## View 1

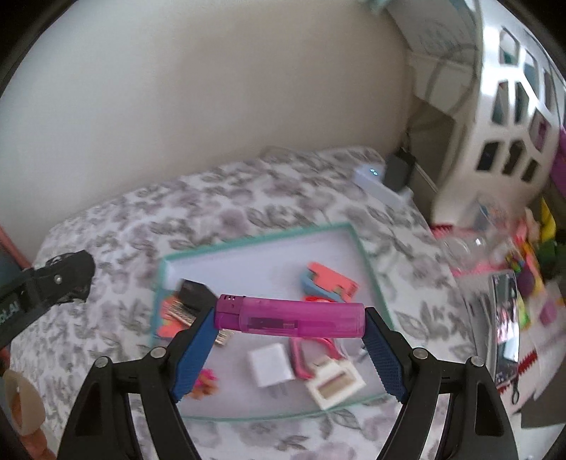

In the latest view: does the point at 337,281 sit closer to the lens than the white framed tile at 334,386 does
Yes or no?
no

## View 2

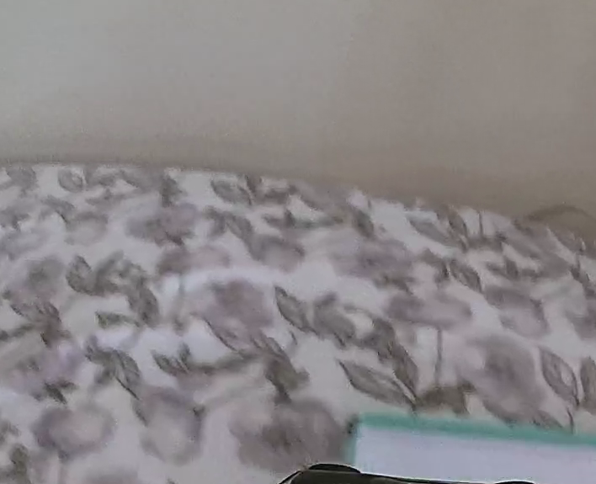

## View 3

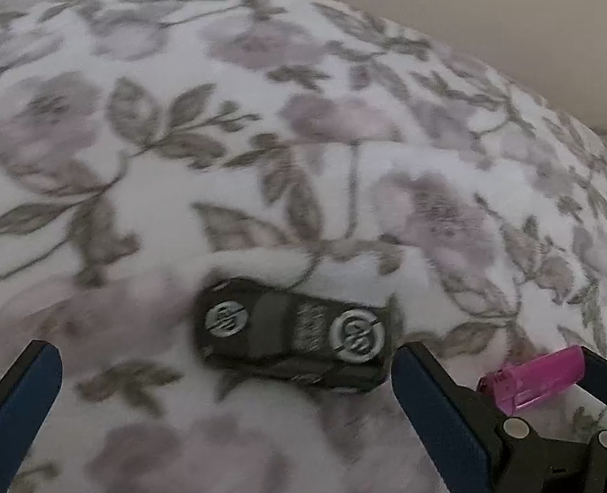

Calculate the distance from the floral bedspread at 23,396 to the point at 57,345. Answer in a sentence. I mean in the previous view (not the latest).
The distance separating the floral bedspread at 23,396 and the point at 57,345 is roughly 0.051 m.

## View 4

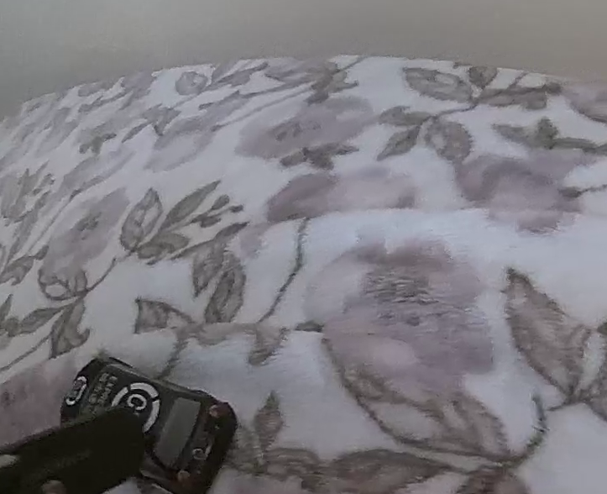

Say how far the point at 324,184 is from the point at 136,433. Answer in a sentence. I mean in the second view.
Measured point to point, the point at 324,184 and the point at 136,433 are 0.342 m apart.

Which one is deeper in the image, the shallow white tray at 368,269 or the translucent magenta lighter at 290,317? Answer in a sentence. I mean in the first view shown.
Given the translucent magenta lighter at 290,317 and the shallow white tray at 368,269, the farther one from the lens is the shallow white tray.

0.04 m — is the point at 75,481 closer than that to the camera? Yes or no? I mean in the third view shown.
no

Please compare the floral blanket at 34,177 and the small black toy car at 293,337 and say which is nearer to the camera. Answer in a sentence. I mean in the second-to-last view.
Measured from the camera, the closer of the floral blanket at 34,177 and the small black toy car at 293,337 is the small black toy car.

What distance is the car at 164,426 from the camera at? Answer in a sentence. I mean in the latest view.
From where the picture was taken, the car at 164,426 is about 0.139 m away.

